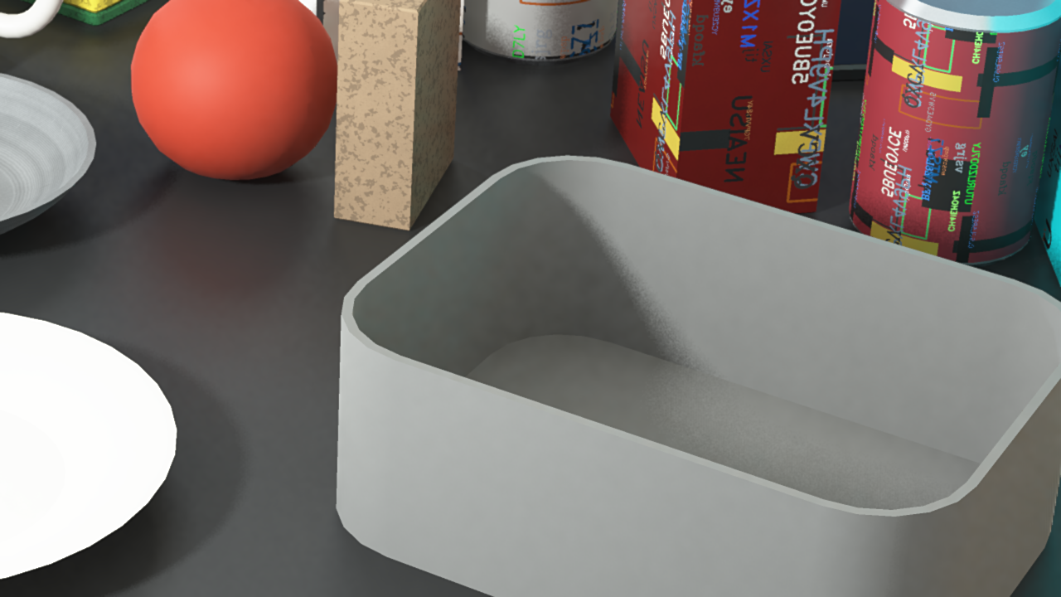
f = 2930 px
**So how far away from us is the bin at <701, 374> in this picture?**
It's about 107.9 centimetres away.

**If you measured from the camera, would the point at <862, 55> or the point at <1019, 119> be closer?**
The point at <1019, 119> is closer to the camera.

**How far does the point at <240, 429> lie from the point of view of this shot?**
Its depth is about 103.6 centimetres.

